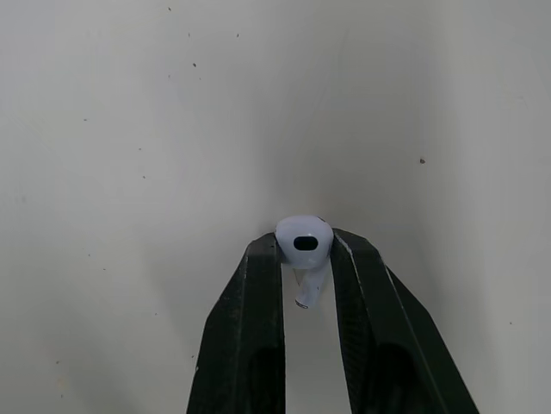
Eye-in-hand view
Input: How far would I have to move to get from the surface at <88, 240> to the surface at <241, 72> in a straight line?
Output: 69 mm.
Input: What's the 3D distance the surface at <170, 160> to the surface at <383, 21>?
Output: 69 mm.
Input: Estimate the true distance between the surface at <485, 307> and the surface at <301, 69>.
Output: 98 mm.
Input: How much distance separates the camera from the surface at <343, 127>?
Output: 94 mm.
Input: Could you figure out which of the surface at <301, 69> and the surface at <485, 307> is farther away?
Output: The surface at <485, 307>.
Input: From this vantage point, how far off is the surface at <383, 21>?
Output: 88 mm.
